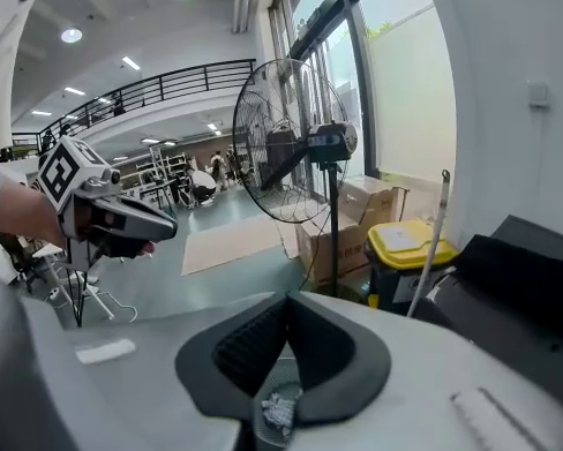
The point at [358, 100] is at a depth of 136.8 cm.
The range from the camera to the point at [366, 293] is 112.9 cm.
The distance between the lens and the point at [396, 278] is 69.9 cm.
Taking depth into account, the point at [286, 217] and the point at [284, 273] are 85.4 cm apart.
